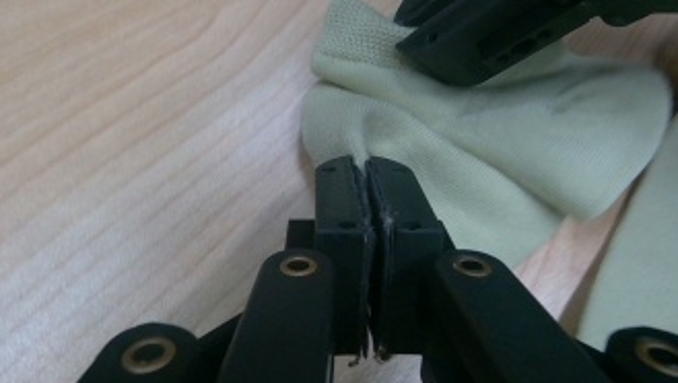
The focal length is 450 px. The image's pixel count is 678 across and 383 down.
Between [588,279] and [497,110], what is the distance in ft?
0.17

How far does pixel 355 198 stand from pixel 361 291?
0.71 inches

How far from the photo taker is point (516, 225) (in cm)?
11.0

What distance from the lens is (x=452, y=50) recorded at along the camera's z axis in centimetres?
10.1

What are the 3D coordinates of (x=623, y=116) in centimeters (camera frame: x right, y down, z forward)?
(8.1, -2.2, 13.0)

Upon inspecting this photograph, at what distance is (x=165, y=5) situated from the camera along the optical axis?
140 millimetres

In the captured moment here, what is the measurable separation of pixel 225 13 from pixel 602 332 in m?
0.14

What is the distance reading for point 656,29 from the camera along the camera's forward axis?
16.9cm

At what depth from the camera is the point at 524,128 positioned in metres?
0.12

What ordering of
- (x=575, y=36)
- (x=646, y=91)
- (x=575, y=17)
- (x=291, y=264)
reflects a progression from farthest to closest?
(x=575, y=36) → (x=646, y=91) → (x=575, y=17) → (x=291, y=264)

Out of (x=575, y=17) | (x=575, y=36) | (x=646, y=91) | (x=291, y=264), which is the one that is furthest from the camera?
(x=575, y=36)

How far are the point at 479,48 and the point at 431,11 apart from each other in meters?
0.01

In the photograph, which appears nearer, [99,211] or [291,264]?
[291,264]

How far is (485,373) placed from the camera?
0.180 ft

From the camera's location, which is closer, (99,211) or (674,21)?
(99,211)

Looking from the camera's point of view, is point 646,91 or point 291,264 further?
point 646,91

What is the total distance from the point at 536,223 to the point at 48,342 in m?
0.12

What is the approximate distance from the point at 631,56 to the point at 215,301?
161 millimetres

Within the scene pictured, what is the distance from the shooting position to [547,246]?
123 millimetres

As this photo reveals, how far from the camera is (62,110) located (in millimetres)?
118

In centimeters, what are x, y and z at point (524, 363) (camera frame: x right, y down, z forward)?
(2.1, 2.0, 5.3)

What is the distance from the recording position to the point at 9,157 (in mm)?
110

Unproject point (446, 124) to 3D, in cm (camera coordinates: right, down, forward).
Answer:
(2.7, -1.7, 11.5)
